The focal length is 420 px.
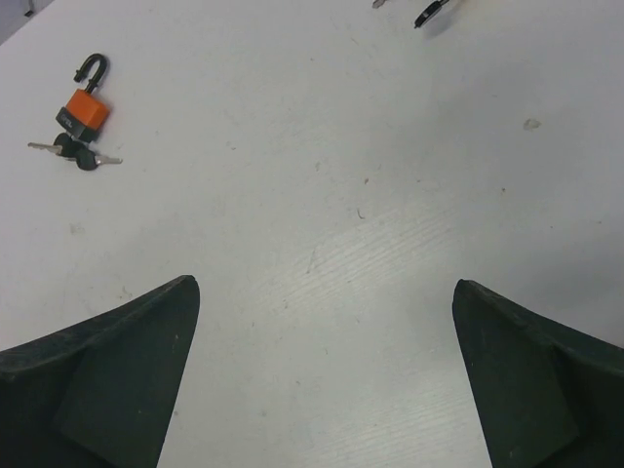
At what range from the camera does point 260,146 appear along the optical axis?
1.276 ft

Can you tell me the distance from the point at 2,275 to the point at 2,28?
303 millimetres

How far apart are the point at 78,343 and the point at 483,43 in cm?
34.3

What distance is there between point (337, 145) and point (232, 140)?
0.104m

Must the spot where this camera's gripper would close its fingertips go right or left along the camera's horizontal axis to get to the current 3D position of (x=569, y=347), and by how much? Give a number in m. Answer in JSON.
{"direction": "right", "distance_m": 0.047}

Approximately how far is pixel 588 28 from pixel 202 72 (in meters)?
0.332

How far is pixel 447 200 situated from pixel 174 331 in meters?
0.253

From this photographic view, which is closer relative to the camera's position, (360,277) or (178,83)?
(360,277)

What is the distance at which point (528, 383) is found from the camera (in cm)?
9.1

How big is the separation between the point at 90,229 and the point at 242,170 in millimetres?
190

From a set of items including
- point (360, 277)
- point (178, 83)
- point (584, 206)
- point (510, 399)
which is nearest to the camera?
point (510, 399)

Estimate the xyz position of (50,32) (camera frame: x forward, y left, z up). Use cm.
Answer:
(49.9, 30.2, 23.3)

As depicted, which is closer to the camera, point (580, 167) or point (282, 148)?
point (580, 167)

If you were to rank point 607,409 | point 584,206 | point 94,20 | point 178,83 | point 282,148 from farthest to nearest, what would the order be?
1. point 94,20
2. point 178,83
3. point 282,148
4. point 584,206
5. point 607,409

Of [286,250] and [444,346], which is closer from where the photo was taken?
[444,346]

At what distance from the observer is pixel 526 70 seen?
12.19 inches

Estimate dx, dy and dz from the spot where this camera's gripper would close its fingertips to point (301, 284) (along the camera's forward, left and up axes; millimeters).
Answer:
(217, 13, -25)

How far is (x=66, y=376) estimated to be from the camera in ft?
0.252

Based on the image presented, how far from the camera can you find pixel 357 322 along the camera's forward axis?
1.139 ft

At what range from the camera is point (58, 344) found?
0.088m

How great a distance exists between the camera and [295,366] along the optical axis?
36.5 cm

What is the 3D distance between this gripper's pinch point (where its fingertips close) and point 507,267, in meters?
0.212

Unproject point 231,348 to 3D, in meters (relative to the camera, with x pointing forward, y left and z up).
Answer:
(0.388, 0.072, -0.104)

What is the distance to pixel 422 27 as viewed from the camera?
0.341 metres

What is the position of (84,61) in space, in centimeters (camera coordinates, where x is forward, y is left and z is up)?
(47.7, 25.1, 19.0)

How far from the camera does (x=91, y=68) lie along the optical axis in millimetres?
471

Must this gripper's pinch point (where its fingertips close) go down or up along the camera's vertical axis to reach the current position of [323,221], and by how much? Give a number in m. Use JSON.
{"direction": "up", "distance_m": 0.028}
